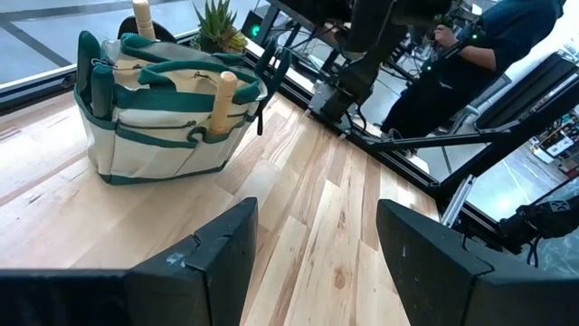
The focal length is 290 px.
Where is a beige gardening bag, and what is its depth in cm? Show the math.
Position in the image: (163, 118)
Edges: (79, 107), (254, 116)
Apparent size = √((254 − 79)² + (116 − 107)²) = 175 px
True size ≈ 18.7 cm
Depth = focal length × true size ÷ apparent size = 290 × 18.7 ÷ 175 = 31.0 cm
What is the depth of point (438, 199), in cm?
79.5
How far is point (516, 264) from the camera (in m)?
0.06
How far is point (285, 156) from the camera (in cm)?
58.0
